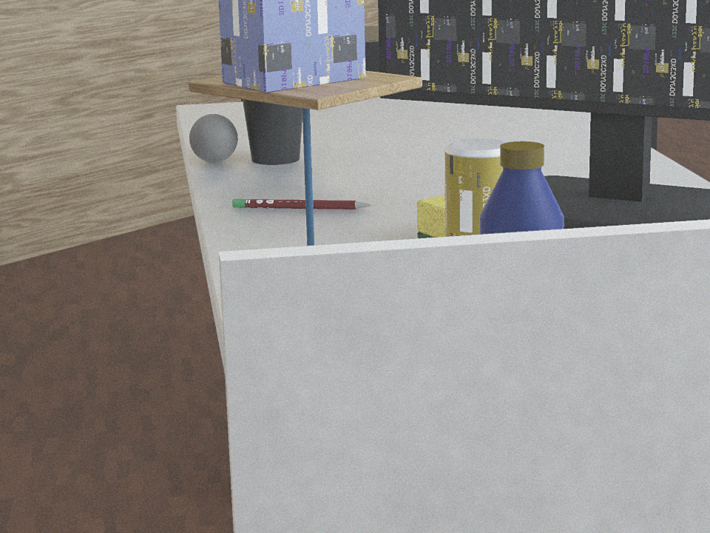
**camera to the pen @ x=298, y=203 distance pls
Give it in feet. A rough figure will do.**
5

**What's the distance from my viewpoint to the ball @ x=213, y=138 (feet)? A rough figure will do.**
6

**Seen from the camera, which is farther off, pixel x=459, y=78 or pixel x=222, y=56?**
pixel x=459, y=78

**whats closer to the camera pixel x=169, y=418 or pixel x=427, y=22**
pixel x=427, y=22

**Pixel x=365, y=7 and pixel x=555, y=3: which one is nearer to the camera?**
pixel x=555, y=3

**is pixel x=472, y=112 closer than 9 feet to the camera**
yep

